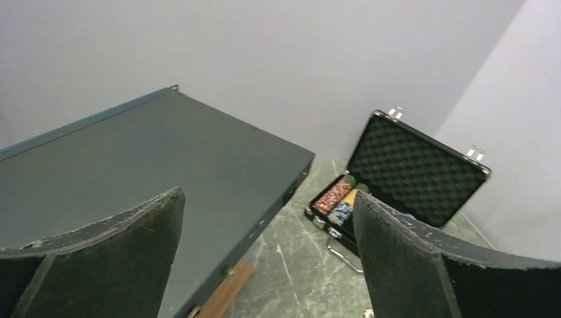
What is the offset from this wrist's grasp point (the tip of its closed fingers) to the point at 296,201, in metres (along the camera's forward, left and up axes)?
(0.623, -0.050, -0.093)

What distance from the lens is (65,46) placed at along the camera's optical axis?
0.513m

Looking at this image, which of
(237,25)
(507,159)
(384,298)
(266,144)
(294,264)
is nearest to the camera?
(384,298)

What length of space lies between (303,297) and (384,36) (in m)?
0.624

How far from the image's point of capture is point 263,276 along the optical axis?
594 millimetres

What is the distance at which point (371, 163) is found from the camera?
0.798 metres

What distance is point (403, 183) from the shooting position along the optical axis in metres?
0.764

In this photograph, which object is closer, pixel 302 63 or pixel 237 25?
pixel 237 25

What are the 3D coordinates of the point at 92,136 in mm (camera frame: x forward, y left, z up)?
(352, 233, 31)

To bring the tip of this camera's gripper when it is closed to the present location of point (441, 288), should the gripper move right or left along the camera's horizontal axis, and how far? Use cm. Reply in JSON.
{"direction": "right", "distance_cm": 4.4}

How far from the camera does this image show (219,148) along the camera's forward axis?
381 mm

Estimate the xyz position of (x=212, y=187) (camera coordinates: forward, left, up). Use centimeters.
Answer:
(32.4, 7.7, -3.0)

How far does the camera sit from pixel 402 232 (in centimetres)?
9.0

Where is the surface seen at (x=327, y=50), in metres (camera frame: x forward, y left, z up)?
(0.670, -0.111, 0.258)

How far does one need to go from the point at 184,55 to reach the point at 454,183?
675mm

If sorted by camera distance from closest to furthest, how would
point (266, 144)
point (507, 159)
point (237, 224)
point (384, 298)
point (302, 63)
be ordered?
point (384, 298) < point (237, 224) < point (266, 144) < point (302, 63) < point (507, 159)

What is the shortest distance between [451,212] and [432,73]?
1.293 feet

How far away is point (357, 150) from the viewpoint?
80.9 cm

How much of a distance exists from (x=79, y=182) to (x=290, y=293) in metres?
0.442

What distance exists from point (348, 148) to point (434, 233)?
86.4cm

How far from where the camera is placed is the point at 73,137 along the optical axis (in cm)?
34.5

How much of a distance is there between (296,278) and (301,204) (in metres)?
0.213

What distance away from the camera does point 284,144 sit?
412 mm

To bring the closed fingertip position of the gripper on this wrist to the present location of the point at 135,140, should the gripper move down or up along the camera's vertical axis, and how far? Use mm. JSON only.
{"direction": "up", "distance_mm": 43}

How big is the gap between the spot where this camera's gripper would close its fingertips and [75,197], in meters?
0.235

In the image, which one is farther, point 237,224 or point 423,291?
point 237,224

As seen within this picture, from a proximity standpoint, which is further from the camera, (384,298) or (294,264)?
(294,264)
